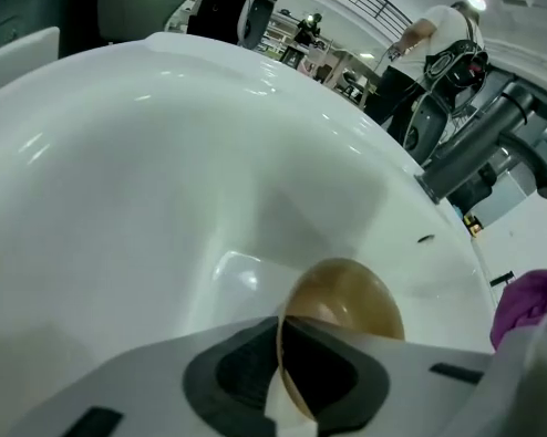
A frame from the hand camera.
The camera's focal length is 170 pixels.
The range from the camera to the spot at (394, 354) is 4 cm.
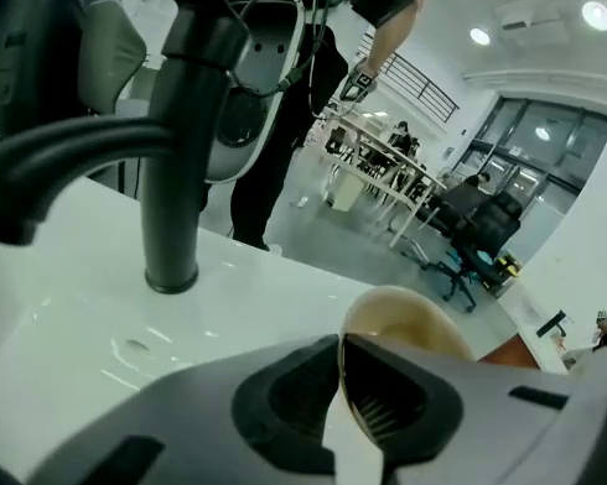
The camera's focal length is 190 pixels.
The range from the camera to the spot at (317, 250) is 115 cm.
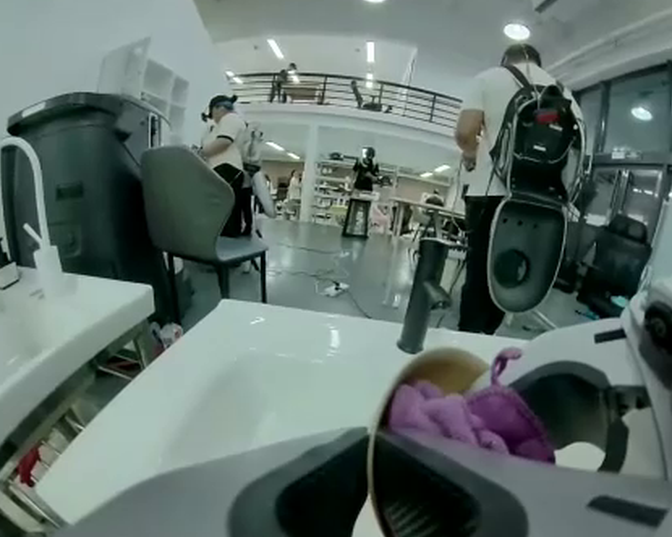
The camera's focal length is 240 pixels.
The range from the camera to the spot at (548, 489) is 3 cm.
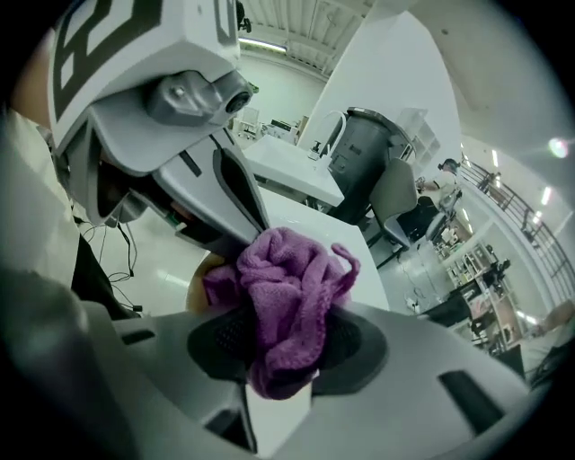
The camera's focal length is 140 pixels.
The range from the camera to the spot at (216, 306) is 7 cm.
